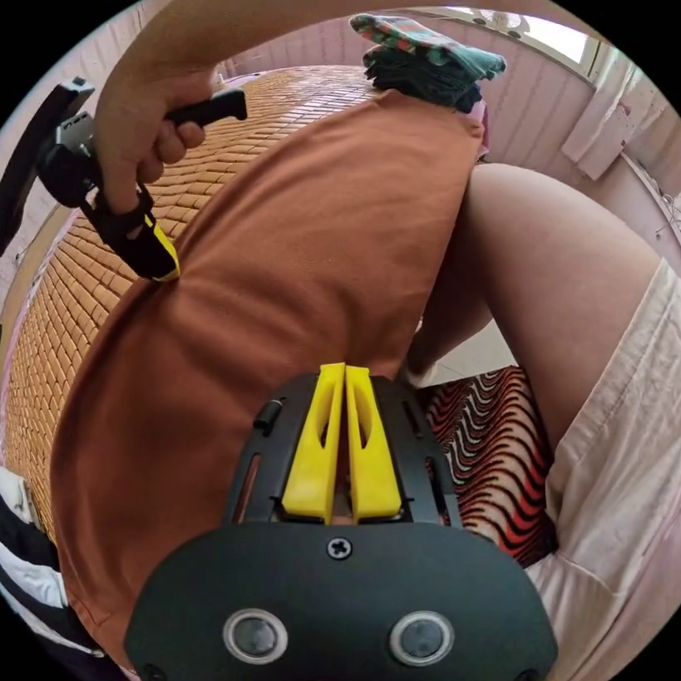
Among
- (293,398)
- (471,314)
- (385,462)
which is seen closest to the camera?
(385,462)

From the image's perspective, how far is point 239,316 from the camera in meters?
0.165

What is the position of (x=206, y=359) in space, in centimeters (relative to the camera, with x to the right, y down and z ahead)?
(-9.9, 1.2, 15.6)

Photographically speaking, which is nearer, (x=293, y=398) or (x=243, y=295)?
(x=293, y=398)

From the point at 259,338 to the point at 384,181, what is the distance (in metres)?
0.198

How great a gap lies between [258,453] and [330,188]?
233 millimetres

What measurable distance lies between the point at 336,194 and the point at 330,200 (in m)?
0.010

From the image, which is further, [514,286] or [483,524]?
[514,286]

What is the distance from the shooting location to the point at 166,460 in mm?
138

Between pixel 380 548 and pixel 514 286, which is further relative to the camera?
pixel 514 286

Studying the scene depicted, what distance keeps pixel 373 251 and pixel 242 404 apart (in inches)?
6.14

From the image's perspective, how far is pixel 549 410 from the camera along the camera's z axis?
136mm

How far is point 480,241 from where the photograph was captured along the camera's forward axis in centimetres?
21.1

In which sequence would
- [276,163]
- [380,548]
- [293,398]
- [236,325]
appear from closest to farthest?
[380,548] → [293,398] → [236,325] → [276,163]

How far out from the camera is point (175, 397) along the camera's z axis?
0.148 meters

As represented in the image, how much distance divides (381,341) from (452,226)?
0.142 m

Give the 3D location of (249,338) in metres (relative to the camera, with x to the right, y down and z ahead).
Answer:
(-0.066, -0.002, 0.162)

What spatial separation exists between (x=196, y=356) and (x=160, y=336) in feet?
0.146

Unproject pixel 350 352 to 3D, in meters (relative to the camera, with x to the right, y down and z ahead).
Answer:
(0.007, 0.008, 0.172)

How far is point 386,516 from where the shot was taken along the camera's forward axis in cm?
5.4

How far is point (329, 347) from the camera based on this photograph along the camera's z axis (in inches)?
6.65

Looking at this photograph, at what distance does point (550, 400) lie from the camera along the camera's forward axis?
13.5 cm

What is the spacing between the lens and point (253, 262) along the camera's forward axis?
177 mm
